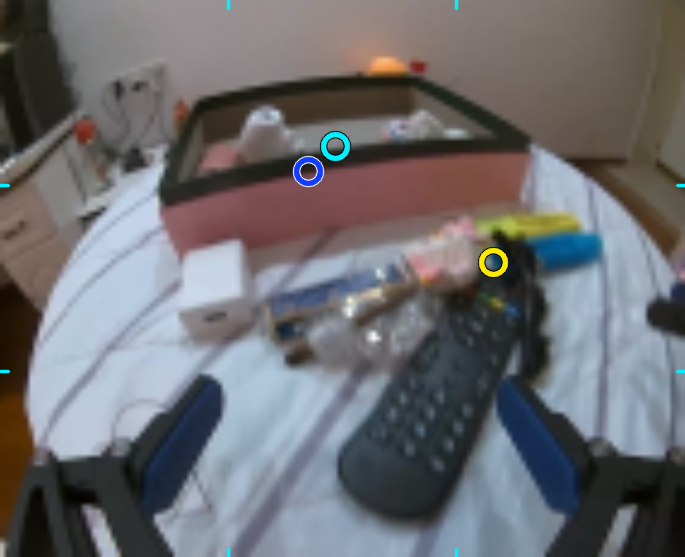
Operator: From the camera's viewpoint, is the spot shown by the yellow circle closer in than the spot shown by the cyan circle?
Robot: Yes.
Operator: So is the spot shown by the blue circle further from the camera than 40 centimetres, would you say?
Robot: No.
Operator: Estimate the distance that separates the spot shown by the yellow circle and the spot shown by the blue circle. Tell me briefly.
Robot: Approximately 12.7 centimetres.
